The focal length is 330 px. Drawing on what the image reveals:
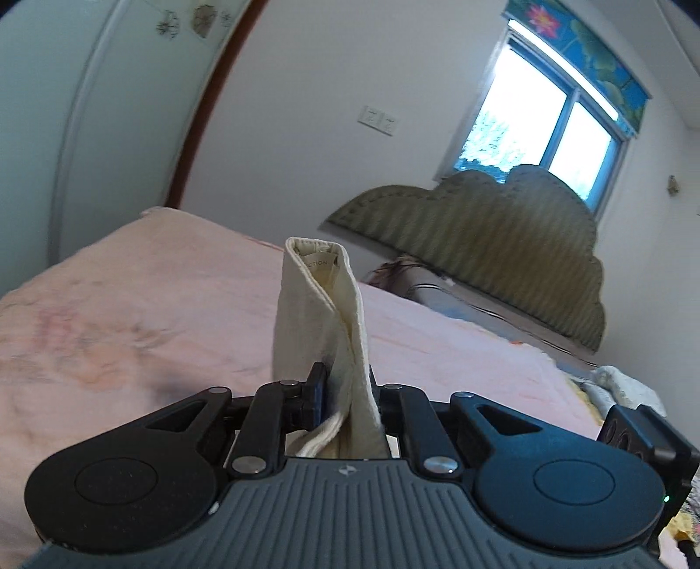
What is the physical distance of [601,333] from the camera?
1.956 meters

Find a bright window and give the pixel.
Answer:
(547, 123)

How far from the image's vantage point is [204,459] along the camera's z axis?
0.199 feet

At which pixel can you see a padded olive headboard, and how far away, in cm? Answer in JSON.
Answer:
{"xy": [503, 245], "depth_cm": 162.3}

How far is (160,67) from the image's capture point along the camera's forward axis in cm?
75.1

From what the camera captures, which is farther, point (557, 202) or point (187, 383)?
point (557, 202)

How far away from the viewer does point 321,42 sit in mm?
1242

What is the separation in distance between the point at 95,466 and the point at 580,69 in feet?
8.266

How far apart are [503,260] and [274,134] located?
4.395 ft

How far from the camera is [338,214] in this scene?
1562mm

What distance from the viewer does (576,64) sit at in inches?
52.31

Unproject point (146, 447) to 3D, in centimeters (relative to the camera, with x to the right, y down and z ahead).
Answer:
(-4.7, 3.4, 6.0)

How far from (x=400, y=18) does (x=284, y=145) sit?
0.914 metres

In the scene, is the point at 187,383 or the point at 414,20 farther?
the point at 414,20

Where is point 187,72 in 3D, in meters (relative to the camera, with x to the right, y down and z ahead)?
(-0.634, -0.884, 0.945)

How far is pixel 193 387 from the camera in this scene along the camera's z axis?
0.301m

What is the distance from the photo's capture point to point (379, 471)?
0.062m

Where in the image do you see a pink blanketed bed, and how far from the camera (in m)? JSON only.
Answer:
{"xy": [131, 315], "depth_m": 0.345}

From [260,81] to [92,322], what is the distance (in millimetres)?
1476

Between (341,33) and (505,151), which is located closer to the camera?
(341,33)
